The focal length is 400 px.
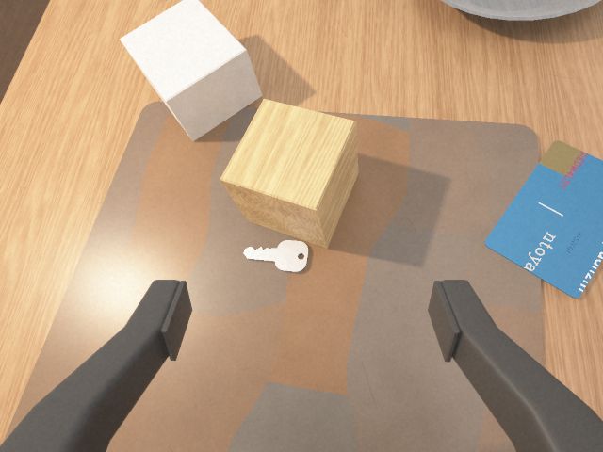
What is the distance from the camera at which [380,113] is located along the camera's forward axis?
0.28 meters

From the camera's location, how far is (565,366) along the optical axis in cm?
20.4

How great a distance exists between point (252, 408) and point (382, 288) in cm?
9.7

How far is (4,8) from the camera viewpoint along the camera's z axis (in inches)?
77.41

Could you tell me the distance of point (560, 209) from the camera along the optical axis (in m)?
0.23

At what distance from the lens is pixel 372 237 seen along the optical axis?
0.803ft

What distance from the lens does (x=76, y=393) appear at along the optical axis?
0.09 meters

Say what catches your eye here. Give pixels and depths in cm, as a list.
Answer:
- block [294,170]: 20.6 cm
- box [194,66]: 26.2 cm
- key [283,255]: 24.6 cm
- card [556,220]: 23.1 cm

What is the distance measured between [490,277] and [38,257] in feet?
0.95

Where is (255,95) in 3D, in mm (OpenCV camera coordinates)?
(-34, -96, 297)

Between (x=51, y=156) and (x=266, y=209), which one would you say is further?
(x=51, y=156)

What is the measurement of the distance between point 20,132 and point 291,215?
258 millimetres

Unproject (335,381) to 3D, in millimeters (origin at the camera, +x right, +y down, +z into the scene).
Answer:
(18, 83, 216)

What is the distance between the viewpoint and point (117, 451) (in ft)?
0.72

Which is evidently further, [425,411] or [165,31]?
[165,31]

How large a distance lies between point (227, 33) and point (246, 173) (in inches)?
4.68

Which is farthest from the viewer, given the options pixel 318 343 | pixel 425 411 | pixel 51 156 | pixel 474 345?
pixel 51 156

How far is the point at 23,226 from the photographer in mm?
290
